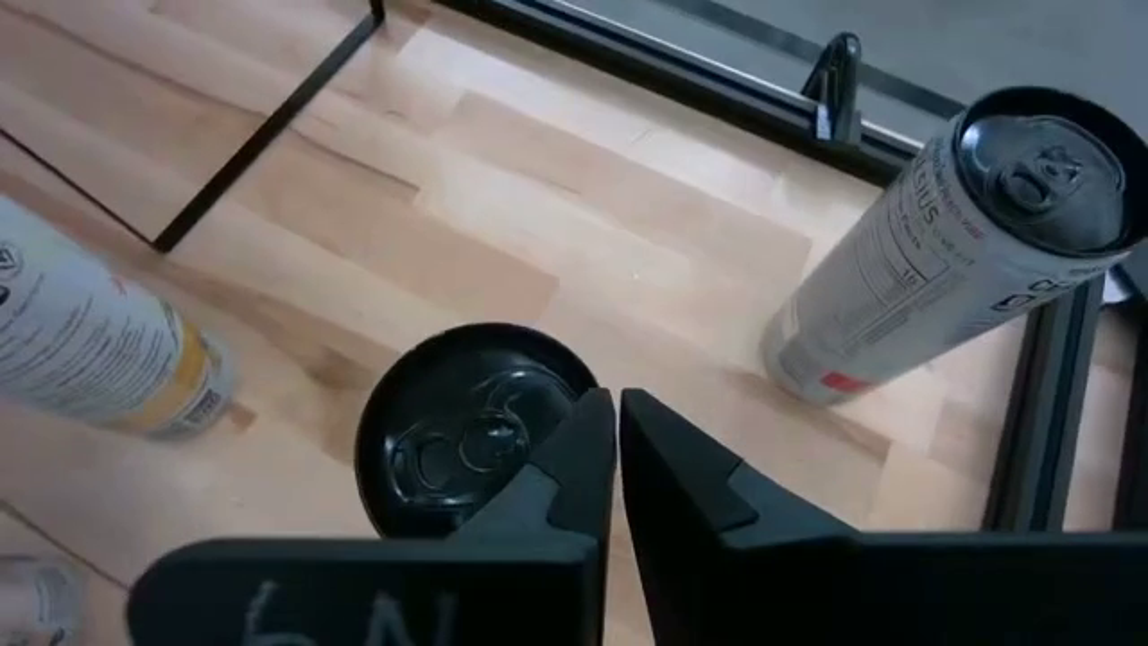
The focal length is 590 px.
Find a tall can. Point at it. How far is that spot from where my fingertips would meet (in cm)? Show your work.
Where the fingertips would meet: pixel (627, 418), depth ~ 10.9 cm
Tall can: pixel (1007, 218), depth ~ 14.8 cm
Ahead = object depth - fingertip depth = 14.8 - 10.9 = 3.9 cm
Right of the fingertips ~ 10.1 cm
Down from the fingertips ~ -4.4 cm
Straight-line distance = sqrt(ahead**2 + right**2 + down**2) = sqrt(3.9**2 + 10.1**2 + (-4.4)**2) = 11.7 cm
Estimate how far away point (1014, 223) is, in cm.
14.7
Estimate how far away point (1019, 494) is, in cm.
25.8
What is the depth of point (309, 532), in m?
0.26
